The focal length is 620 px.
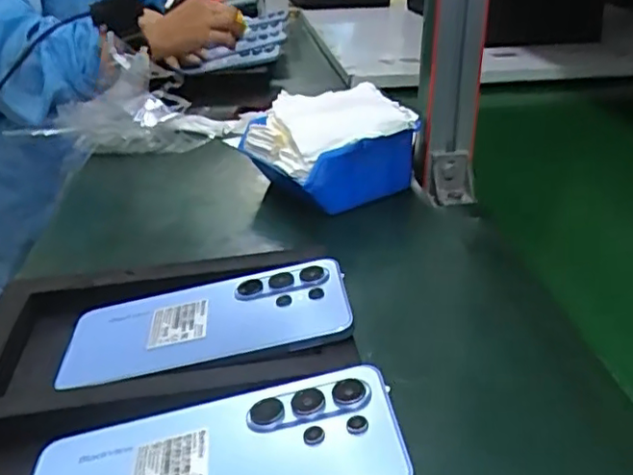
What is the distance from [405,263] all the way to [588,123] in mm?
756

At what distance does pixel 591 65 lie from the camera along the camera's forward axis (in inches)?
38.36

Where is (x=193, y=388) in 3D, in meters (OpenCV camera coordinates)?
(-0.064, 0.079, 0.325)

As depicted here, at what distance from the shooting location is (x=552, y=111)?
1029mm

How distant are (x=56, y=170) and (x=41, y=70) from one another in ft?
0.66

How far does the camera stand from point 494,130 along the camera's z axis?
1079 millimetres

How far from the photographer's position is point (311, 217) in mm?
548

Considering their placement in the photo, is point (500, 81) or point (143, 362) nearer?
point (143, 362)

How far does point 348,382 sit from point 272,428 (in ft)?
0.14

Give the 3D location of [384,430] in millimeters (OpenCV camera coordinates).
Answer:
(30, 85, 274)

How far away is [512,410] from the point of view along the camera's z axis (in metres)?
0.34

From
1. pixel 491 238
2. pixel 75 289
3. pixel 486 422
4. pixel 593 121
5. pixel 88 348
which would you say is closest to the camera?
pixel 486 422

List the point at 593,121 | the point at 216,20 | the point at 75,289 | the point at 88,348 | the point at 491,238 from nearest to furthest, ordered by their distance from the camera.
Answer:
the point at 88,348, the point at 75,289, the point at 491,238, the point at 216,20, the point at 593,121

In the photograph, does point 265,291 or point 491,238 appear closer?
point 265,291

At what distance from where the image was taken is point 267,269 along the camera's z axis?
410 millimetres

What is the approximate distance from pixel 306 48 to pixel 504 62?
49.5cm

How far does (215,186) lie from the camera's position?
2.120 ft

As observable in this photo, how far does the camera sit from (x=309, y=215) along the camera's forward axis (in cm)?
55.2

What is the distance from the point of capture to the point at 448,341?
0.39 meters

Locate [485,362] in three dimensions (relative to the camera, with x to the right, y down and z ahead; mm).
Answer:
(102, 75, 373)

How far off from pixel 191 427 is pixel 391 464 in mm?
101

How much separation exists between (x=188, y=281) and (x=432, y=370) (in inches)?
6.69
